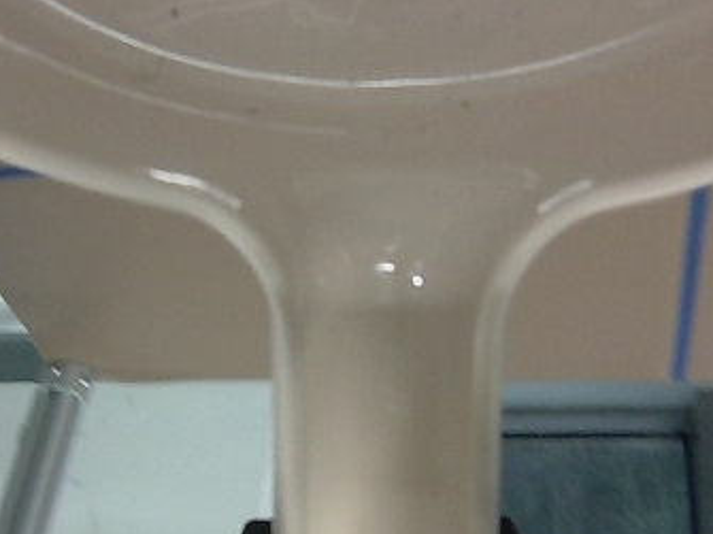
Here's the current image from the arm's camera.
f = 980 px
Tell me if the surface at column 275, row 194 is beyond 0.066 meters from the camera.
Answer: yes
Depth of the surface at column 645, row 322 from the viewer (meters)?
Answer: about 0.602 meters
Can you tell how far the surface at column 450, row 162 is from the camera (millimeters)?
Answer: about 147 millimeters
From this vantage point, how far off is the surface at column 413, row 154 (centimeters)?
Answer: about 14.9 centimeters
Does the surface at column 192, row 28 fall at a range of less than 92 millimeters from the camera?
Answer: no
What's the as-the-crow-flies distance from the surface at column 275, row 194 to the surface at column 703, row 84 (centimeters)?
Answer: about 6.8 centimeters
